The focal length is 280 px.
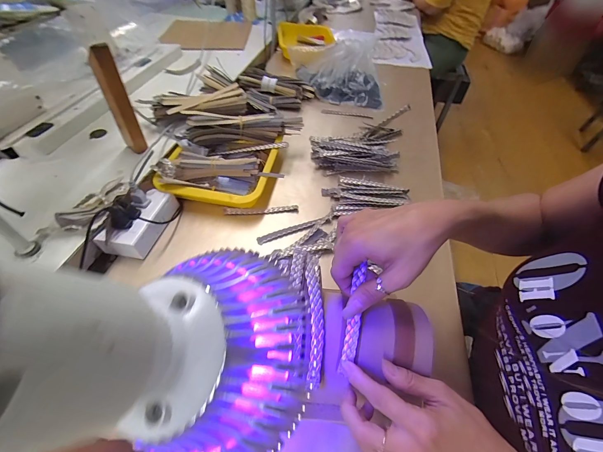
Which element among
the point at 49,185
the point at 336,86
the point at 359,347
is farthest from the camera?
the point at 336,86

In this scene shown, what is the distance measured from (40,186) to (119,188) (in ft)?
0.49

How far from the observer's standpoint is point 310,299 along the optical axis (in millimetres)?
275

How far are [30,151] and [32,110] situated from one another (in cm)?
10.6

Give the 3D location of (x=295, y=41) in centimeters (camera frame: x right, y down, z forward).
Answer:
(-2.0, -67.3, 102.2)

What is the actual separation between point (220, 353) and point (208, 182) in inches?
18.72

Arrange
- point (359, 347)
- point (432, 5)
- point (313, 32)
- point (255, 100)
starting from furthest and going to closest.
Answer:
1. point (432, 5)
2. point (313, 32)
3. point (255, 100)
4. point (359, 347)

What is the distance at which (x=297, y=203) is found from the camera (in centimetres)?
52.3

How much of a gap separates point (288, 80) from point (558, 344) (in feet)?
2.47

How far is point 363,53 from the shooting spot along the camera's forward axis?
30.37 inches

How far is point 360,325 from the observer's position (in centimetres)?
26.7

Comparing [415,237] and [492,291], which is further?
[492,291]

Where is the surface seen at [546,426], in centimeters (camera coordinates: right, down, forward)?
(18.5, 15.2, 21.1)

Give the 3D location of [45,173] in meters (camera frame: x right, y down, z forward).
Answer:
(-0.460, -0.094, 0.502)

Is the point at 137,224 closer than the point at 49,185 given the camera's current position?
Yes

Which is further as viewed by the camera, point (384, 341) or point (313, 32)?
point (313, 32)

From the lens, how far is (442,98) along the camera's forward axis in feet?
4.96

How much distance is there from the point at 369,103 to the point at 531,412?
0.70 m

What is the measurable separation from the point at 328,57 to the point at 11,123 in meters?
0.72

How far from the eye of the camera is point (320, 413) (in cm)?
31.2

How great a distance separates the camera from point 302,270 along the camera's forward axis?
0.29 meters

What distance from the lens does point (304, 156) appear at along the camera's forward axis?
60.7 cm

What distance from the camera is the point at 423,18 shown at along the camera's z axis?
1391mm
